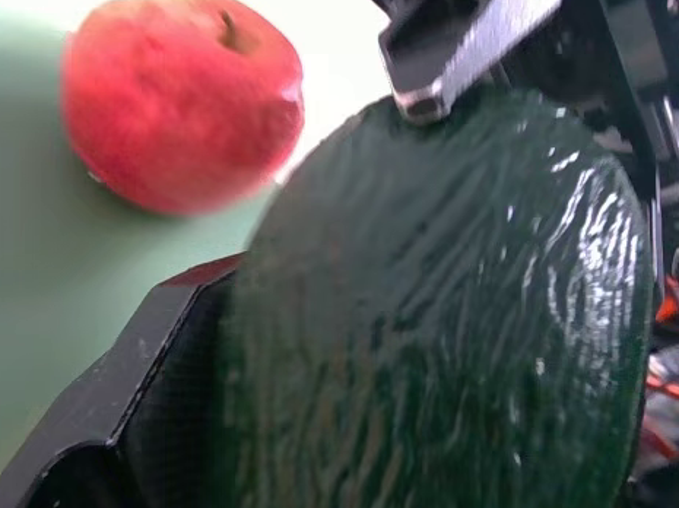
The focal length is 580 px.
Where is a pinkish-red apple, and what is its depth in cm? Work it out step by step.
Location: (183, 101)
Edges: (62, 99), (302, 99)
Span in pixels = 302 - 62 = 240 px
True span ~ 7.1 cm
Distance from the camera = focal length * true span / span in pixels = 580 * 7.1 / 240 = 17.2 cm
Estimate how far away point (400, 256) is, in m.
0.066
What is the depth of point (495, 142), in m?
0.073
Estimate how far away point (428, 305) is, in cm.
6.4
